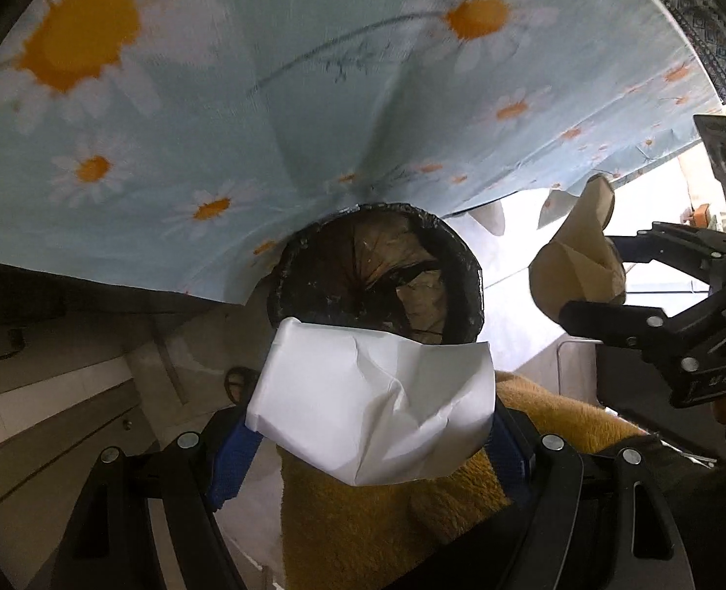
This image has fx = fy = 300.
How far does point 520,175 lie from the point of view of this shot in centimeters?
33.9 cm.
What's the camera depth reading for point 582,220 in centimeters?
12.3 cm.
Depth check: is point 302,182 in front of point 477,229 from the camera's point of view? Yes or no?
Yes.
Is point 319,442 less than 13 cm out from the lens? Yes or no?
Yes.
